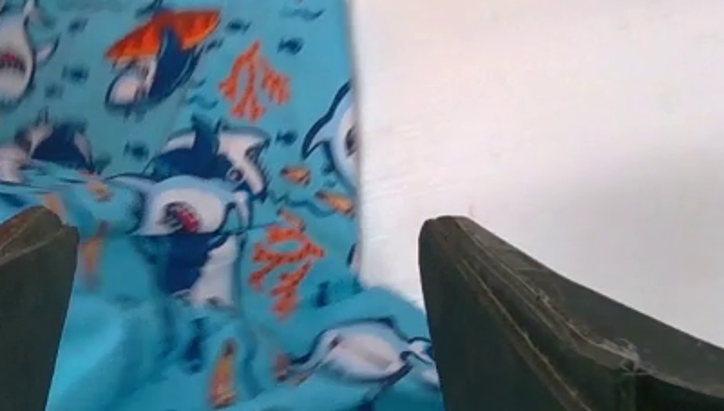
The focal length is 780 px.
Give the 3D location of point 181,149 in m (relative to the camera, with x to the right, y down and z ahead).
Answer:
(-0.104, -0.032, 0.441)

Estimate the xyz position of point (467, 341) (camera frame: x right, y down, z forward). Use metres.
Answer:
(0.015, 0.020, 0.121)

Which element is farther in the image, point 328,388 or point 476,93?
point 476,93

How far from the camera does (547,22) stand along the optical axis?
1.389ft

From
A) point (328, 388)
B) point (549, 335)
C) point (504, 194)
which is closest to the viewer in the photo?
point (549, 335)

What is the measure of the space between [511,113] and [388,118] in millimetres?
64

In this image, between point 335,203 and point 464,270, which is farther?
point 335,203

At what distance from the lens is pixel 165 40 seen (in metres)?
0.47

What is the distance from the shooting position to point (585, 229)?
1.268 ft

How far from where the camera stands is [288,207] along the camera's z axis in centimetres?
41.5

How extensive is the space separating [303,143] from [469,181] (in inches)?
3.56

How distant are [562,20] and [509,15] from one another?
0.089 feet

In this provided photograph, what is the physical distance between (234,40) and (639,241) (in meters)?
0.24

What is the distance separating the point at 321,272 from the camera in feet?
1.30

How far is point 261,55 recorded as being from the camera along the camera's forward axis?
1.467 ft

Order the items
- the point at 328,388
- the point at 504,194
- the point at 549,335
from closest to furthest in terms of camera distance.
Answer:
the point at 549,335 < the point at 328,388 < the point at 504,194

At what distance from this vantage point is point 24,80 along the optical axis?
0.48 metres

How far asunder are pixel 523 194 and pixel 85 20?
300mm

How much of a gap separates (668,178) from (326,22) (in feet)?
0.64

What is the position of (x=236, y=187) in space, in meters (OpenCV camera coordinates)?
(-0.070, -0.010, 0.426)

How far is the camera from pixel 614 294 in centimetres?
37.5

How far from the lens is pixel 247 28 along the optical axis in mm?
456
